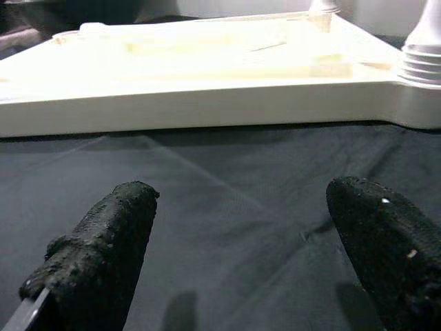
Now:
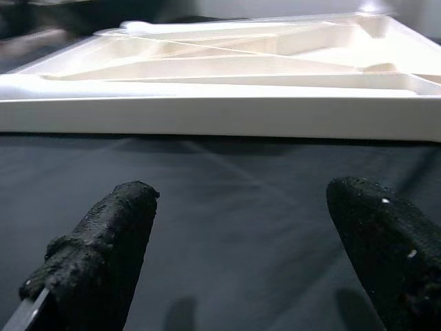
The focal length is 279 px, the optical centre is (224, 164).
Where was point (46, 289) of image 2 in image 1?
on the gripper
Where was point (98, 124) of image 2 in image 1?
[55, 126]
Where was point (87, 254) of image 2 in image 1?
on the gripper
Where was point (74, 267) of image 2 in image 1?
on the gripper
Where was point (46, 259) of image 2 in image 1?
on the gripper
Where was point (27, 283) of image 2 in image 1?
on the gripper
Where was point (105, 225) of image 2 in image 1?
on the gripper
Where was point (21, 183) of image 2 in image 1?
out of view
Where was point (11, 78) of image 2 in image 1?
out of view
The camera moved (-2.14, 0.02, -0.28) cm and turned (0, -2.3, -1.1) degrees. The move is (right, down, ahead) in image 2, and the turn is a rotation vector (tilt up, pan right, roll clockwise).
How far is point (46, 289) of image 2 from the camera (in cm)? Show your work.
Match in image 1: it moves with the camera, so can't triangulate
Depth ≈ 5.3 cm
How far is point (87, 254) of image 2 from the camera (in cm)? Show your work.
Match in image 1: it moves with the camera, so can't triangulate
Depth ≈ 5.9 cm
